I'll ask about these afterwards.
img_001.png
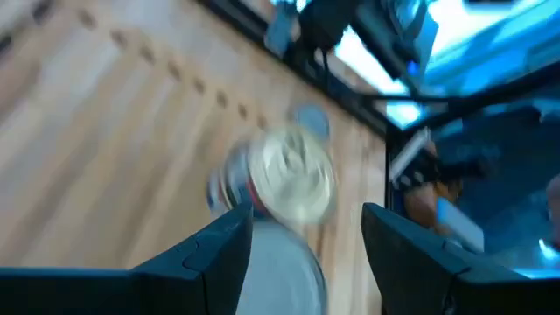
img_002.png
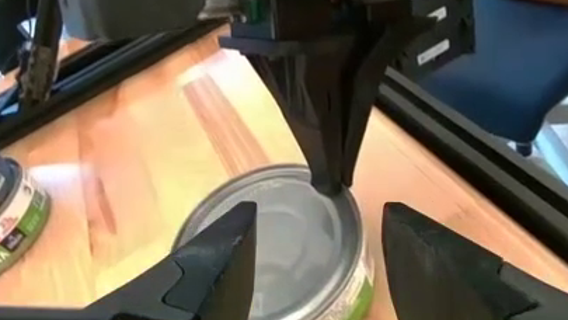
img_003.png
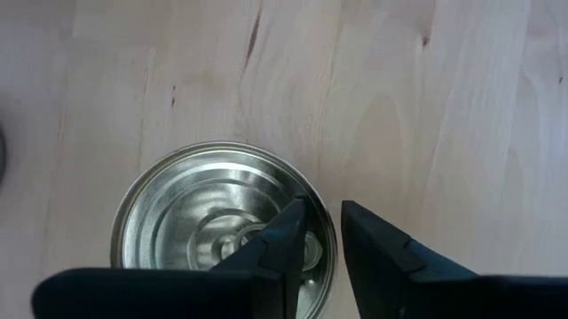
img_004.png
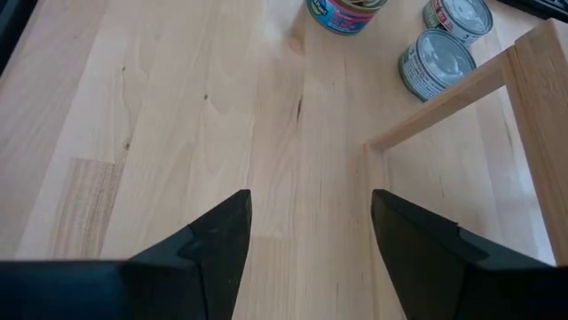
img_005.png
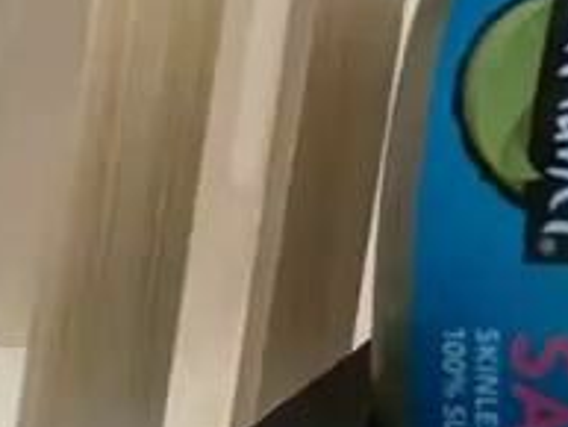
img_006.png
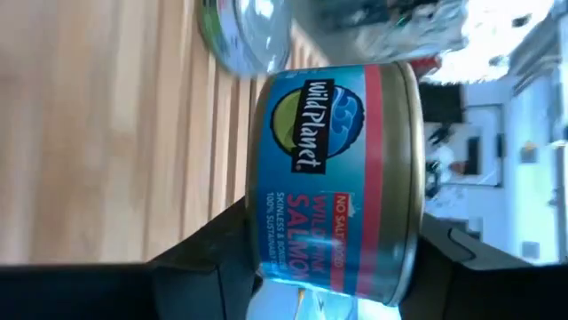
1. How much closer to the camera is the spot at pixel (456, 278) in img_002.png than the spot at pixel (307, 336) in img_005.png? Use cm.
5.9
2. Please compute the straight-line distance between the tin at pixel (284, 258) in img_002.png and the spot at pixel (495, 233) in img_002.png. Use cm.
9.1
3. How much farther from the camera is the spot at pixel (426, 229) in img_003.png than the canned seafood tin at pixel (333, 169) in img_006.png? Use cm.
5.7
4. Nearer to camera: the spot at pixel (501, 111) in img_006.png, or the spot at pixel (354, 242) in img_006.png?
spot at pixel (354, 242) in img_006.png
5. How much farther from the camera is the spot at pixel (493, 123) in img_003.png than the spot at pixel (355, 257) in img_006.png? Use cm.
5.0
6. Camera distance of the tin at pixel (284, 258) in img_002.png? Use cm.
19.4
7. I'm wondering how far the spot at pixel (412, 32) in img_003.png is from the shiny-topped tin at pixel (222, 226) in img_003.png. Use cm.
11.4
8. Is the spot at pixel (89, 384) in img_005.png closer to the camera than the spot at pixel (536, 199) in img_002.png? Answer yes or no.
yes
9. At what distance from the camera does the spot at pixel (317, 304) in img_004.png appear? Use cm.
22.5
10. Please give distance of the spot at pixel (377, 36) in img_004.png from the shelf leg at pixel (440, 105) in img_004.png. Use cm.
18.4
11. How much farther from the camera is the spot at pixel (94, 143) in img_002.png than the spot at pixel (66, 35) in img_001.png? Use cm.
13.0
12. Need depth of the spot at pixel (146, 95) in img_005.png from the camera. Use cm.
11.0
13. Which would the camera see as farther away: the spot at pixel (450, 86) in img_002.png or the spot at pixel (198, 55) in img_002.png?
spot at pixel (450, 86) in img_002.png
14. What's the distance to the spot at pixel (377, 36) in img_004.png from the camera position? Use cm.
35.3
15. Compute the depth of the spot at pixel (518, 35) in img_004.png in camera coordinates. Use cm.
45.0
